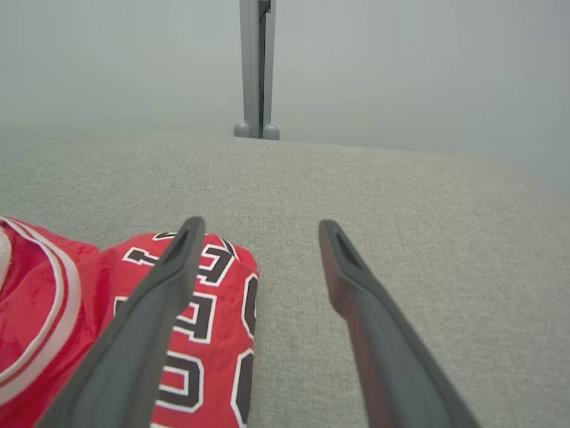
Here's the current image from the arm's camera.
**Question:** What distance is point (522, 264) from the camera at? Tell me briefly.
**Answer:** 0.263 m.

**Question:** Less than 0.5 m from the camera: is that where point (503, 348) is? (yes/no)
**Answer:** Yes.

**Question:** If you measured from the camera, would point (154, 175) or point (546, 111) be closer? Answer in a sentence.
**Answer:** Point (154, 175) is closer to the camera.

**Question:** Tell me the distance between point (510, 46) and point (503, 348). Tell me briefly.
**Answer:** Best guess: 0.564 m.

